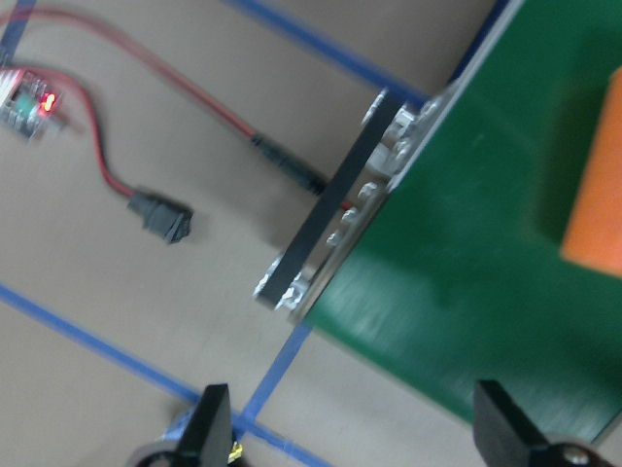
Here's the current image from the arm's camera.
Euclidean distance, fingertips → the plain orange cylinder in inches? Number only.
5.0

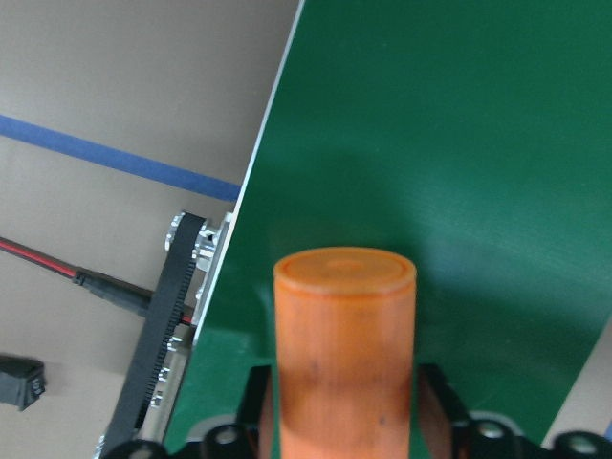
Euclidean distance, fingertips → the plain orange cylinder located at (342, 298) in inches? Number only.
2.1

